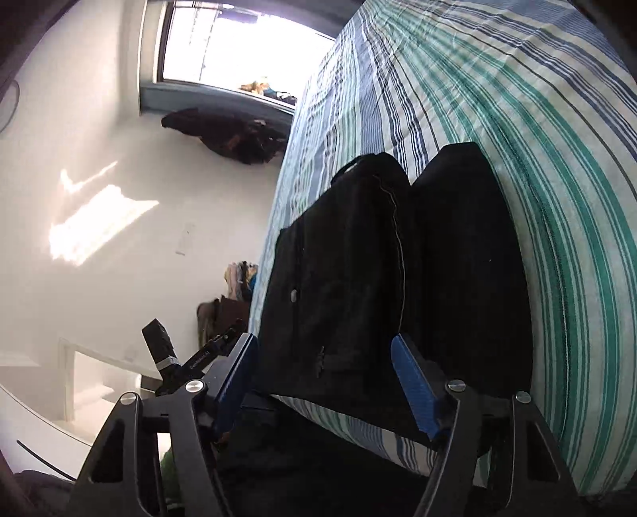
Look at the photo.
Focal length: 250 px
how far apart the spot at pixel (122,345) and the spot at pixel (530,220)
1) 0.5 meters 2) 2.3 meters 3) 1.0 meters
2
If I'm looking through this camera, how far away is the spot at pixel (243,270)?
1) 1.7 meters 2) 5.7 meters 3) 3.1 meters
1
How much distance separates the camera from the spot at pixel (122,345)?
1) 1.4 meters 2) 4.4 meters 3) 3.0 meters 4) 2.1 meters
1
